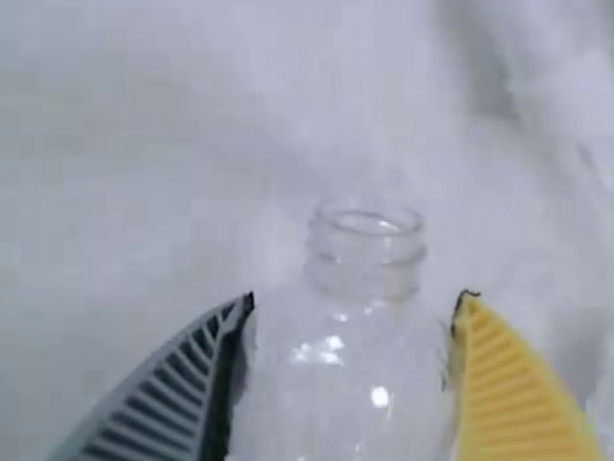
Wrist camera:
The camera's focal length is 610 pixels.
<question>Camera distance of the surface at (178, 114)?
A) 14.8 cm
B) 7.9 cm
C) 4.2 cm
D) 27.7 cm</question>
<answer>A</answer>
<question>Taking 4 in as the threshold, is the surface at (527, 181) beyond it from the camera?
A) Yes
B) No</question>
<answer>A</answer>
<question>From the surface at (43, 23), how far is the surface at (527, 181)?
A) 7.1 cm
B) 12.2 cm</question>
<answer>B</answer>
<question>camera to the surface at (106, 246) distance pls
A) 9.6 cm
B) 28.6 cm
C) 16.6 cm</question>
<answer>C</answer>
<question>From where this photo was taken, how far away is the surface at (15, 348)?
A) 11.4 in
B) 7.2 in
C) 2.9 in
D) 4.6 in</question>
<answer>B</answer>
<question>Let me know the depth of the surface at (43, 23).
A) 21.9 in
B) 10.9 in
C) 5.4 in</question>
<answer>C</answer>
